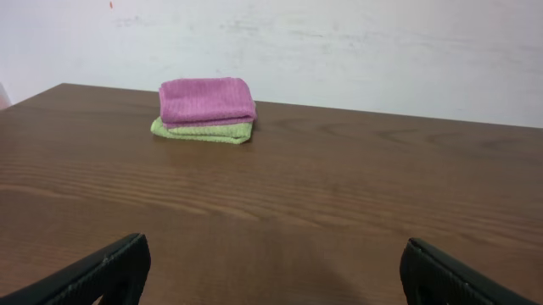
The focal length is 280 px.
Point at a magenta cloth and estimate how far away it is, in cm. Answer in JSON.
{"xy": [202, 102], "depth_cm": 46.7}
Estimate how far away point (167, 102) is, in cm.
46.2
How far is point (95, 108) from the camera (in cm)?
54.6
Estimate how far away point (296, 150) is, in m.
0.46
